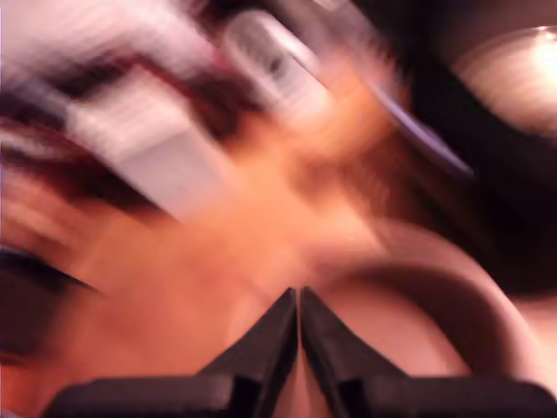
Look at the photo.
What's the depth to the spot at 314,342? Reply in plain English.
The spot at 314,342 appears at a camera distance of 9.5 cm.
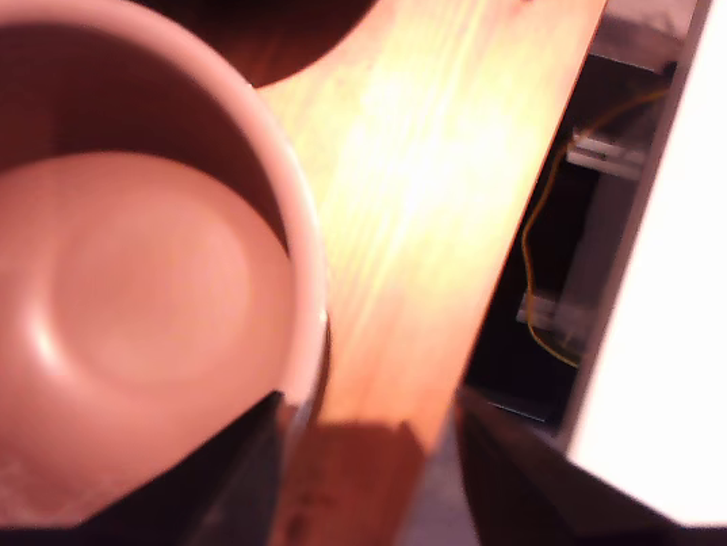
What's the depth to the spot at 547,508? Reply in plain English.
The spot at 547,508 appears at a camera distance of 8.4 cm.
